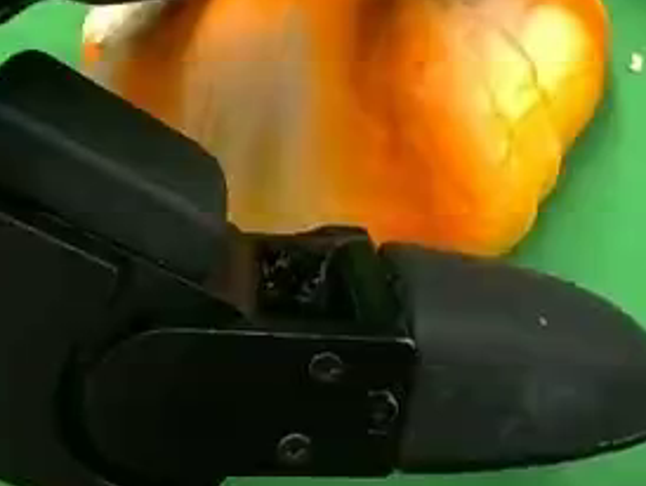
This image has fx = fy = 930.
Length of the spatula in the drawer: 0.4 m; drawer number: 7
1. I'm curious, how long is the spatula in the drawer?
The spatula is 0.4 m long.
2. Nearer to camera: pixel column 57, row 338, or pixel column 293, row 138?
Pixel column 57, row 338
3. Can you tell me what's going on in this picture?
A black mechanical gripper part is in front of a glossy orange-and-yellow object on a bright green surface.
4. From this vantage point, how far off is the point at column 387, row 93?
Approximately 142 mm
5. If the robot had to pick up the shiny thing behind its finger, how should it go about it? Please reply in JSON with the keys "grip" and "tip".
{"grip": "gentle", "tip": "Close slowly and use light pressure at first, since it's unclear how soft or slippery it is."}
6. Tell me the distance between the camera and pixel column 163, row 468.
Approximately 89 mm
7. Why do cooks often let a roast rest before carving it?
Resting helps the meat hold on to more of its juices when it's cut.
